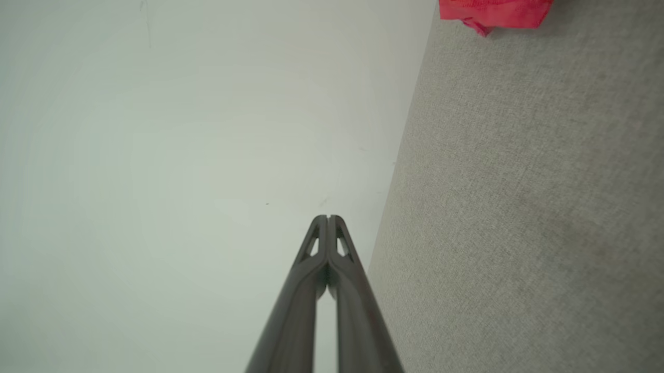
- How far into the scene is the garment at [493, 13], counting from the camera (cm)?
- around 14.7 centimetres
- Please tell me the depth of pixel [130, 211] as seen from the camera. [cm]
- around 66.5 centimetres
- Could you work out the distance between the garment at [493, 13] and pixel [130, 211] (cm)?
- around 82.1 centimetres
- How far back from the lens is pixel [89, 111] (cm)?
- around 57.4 centimetres
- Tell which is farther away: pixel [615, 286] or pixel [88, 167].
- pixel [88, 167]
